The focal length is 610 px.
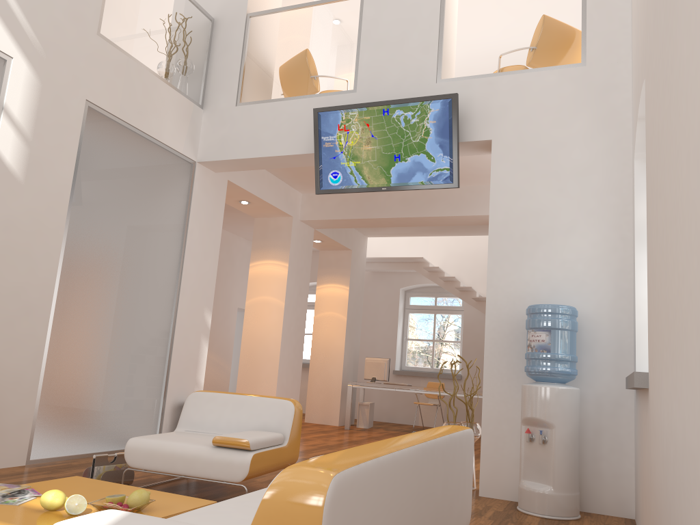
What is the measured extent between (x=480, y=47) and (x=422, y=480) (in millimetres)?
4515

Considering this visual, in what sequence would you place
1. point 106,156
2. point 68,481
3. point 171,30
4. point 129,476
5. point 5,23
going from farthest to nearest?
point 171,30 → point 106,156 → point 5,23 → point 129,476 → point 68,481

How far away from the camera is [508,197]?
17.0 ft

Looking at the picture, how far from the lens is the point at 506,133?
17.4 feet

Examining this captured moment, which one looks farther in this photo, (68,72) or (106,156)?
(106,156)

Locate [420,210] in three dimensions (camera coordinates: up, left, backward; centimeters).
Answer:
(69, -94, -809)

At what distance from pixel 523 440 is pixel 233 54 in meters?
4.93

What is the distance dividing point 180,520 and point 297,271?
675 centimetres

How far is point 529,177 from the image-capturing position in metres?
5.14

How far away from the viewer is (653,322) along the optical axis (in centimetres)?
277

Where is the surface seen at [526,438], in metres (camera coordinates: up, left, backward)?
(-1.29, -1.29, -4.44)

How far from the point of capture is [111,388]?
5.45 meters

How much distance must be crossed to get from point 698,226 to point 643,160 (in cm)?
341

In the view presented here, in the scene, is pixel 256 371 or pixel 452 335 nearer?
pixel 256 371

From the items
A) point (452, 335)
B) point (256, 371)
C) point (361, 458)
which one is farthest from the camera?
point (452, 335)

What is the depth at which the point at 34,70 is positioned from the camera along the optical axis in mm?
4683

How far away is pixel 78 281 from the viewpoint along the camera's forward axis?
5108mm

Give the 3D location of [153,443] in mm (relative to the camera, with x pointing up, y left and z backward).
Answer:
(-1179, 1277, -3939)

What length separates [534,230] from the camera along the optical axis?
199 inches

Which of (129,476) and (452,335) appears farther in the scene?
(452,335)

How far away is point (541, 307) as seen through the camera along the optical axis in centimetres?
449

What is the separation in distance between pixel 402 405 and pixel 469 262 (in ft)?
9.97

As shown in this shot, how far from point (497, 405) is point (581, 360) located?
29.3 inches
